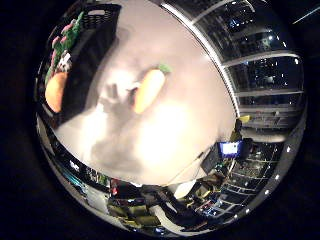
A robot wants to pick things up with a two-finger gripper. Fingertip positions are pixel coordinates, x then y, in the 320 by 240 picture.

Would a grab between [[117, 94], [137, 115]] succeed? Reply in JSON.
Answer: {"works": false, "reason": "slips"}

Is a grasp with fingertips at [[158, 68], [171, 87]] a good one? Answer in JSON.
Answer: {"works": false, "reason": "slips"}

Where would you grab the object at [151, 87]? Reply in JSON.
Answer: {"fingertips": [[138, 78], [155, 100]]}

